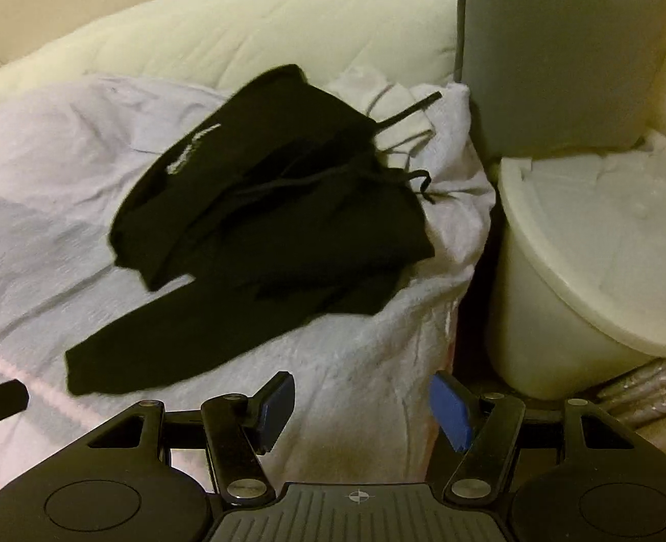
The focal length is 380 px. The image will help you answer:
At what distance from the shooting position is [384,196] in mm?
428

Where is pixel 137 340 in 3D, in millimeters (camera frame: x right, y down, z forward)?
(-255, 87, 443)

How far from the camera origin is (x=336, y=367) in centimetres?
38.2

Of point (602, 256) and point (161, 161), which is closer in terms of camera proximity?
point (602, 256)

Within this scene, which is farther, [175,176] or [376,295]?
[175,176]

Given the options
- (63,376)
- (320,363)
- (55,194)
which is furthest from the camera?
(55,194)

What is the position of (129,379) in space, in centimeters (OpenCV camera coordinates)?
(-26.4, 13.6, 42.8)

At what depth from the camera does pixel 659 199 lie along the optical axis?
17.92 inches

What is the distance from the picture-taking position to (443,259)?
0.449m

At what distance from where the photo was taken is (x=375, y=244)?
16.01 inches

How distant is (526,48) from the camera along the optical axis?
14.61 inches

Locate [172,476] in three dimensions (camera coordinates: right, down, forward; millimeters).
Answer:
(-30, 37, 57)

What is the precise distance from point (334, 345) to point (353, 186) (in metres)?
0.180

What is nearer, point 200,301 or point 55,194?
point 200,301

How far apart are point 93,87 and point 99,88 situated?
0.016m

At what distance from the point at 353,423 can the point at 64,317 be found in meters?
0.490

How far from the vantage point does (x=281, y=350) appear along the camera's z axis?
401 mm

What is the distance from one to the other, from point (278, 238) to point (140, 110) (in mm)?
428

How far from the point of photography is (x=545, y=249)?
0.451 m

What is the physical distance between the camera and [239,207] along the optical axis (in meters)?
0.440

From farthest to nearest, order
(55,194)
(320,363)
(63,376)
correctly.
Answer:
(55,194) > (63,376) > (320,363)

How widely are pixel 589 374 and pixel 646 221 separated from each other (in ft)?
0.901

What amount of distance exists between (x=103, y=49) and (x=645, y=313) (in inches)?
42.67
